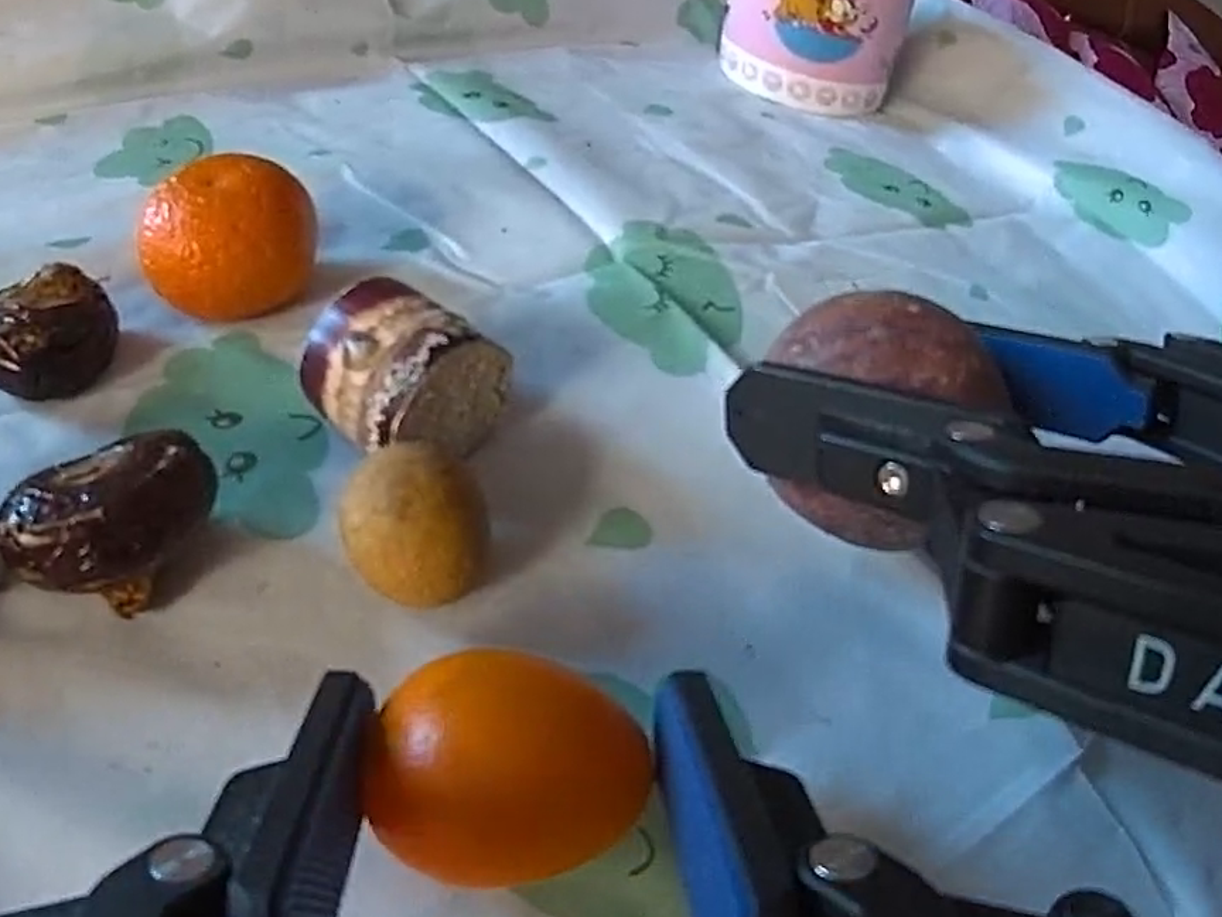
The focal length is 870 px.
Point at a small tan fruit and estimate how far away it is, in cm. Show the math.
Position in the image: (415, 525)
Edges: (386, 446), (439, 605)
Size in pixels = sqrt((439 - 386)^2 + (605 - 446)^2) = 168 px
Actual size ≈ 2.9 cm
Depth = focal length * actual size / size in pixels = 870 * 2.9 / 168 = 15.0 cm
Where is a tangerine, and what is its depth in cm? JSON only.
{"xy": [227, 235], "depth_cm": 19.1}
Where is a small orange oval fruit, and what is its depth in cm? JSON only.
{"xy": [507, 770], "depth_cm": 9.9}
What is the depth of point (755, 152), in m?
0.31
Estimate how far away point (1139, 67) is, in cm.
187.2
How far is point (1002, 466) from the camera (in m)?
0.09
